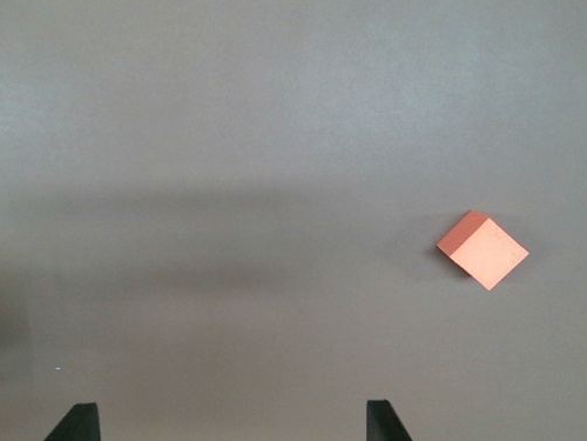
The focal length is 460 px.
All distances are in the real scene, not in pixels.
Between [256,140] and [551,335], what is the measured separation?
1.460ft

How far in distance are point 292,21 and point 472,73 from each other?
0.214 m

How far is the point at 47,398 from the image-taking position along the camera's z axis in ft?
2.083

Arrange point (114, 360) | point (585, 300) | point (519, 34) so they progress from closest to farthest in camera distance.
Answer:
point (519, 34)
point (585, 300)
point (114, 360)

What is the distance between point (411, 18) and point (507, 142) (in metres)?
0.181

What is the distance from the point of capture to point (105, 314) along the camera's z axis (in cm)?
60.7

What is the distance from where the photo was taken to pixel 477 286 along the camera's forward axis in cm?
57.9

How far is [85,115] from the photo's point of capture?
0.562 m

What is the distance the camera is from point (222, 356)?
611 mm

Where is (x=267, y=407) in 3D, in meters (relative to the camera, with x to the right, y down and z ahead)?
(-0.037, 0.261, 0.621)

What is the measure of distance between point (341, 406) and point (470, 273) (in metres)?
0.254

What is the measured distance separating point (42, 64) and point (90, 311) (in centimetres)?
32.7

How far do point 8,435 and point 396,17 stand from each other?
79.4 cm

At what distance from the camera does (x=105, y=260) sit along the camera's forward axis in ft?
1.948

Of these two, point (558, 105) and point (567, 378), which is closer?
point (558, 105)

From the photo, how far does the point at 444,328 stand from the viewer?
591 mm

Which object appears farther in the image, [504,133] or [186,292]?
[186,292]

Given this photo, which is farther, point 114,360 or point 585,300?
point 114,360

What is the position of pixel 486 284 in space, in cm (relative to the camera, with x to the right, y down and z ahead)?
(21.9, 7.3, 52.6)

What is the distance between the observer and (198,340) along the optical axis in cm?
60.8

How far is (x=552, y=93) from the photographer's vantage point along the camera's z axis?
1.761 ft

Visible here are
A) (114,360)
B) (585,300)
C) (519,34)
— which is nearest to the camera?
(519,34)

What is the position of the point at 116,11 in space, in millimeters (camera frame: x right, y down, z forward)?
(-212, -250, 540)
